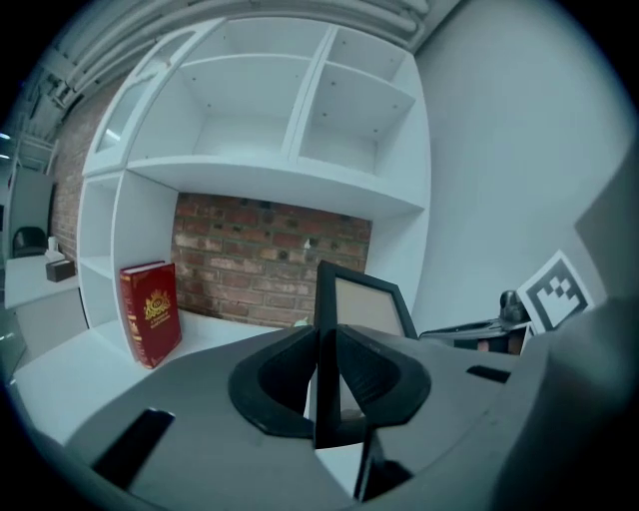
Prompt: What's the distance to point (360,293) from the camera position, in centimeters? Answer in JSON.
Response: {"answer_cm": 14.3}

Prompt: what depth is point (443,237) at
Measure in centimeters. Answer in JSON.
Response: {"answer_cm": 52.6}

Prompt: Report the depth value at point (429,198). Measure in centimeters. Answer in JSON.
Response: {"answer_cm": 27.8}

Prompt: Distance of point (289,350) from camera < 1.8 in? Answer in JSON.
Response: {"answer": false}

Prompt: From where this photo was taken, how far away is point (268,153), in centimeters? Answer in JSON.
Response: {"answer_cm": 42.5}

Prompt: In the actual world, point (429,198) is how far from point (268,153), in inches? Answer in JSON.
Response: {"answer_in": 19.2}

